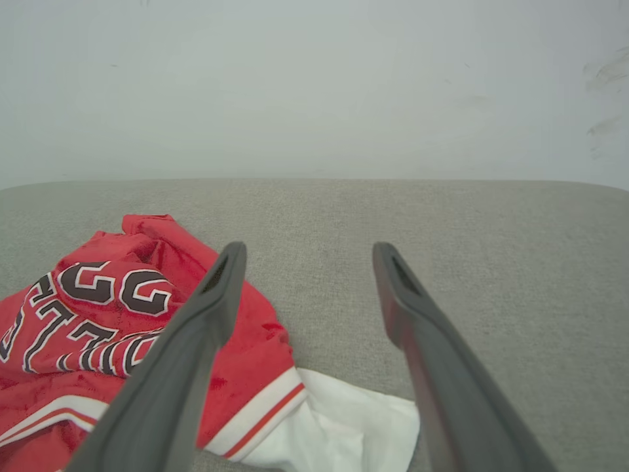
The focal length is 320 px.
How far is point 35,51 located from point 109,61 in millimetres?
165

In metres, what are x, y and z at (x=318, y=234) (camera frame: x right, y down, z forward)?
(0.004, -0.002, 0.355)

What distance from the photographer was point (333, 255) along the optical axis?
1.064 ft

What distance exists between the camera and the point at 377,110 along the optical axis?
1.856ft

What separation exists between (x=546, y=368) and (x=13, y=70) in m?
0.980

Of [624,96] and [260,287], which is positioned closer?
[260,287]

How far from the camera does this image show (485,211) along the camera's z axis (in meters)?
0.377

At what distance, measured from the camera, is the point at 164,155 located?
679mm

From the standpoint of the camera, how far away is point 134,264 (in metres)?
0.255

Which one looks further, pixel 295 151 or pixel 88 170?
pixel 88 170

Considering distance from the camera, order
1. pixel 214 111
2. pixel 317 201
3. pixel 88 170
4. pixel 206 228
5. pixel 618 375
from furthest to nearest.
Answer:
pixel 88 170 → pixel 214 111 → pixel 317 201 → pixel 206 228 → pixel 618 375

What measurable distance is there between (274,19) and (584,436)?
0.609m

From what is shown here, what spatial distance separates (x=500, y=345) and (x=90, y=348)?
0.298m

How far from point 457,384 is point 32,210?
0.617m

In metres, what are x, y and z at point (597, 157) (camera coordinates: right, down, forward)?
(0.495, -0.138, 0.555)

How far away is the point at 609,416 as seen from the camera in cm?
19.7

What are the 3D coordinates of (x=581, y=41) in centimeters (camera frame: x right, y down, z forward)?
(39.7, -28.9, 46.2)

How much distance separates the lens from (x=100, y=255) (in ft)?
0.906

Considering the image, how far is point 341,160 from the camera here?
0.630 m

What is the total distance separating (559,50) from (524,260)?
0.385m

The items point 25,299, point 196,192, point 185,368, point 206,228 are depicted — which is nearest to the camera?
point 185,368

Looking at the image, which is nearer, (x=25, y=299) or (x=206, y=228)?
(x=25, y=299)

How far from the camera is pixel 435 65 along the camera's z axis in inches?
20.11
